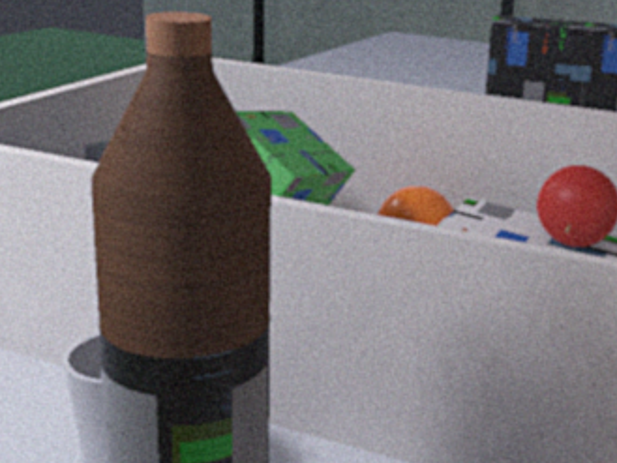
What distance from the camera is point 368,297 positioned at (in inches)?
24.92

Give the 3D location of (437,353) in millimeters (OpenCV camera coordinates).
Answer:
(84, 79, 622)

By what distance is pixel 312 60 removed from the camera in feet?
6.555

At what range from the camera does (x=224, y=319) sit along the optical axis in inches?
18.57

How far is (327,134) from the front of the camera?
1053 millimetres

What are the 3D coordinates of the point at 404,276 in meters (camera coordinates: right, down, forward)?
(0.062, 0.029, 0.616)

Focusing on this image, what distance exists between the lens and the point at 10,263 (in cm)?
77.1

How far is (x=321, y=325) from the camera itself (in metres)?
0.657

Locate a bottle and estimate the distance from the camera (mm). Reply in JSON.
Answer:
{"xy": [184, 332], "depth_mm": 467}

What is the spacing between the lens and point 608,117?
90.8 cm

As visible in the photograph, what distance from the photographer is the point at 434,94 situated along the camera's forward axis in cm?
98.2

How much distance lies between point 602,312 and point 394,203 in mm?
396
